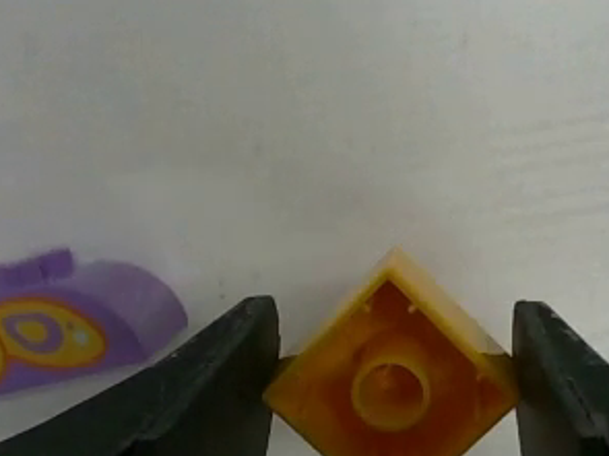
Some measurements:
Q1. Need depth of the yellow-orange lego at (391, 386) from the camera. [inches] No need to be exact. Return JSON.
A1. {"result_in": 5}

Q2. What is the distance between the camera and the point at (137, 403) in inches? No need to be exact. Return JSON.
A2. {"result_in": 4}

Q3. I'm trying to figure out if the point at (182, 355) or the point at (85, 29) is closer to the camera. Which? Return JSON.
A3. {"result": "point at (182, 355)"}

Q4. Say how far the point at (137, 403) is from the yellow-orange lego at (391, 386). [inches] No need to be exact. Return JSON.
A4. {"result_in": 2}

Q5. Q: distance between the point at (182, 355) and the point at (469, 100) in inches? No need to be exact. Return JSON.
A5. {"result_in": 4}

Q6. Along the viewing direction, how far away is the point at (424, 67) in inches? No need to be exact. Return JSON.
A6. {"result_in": 7}

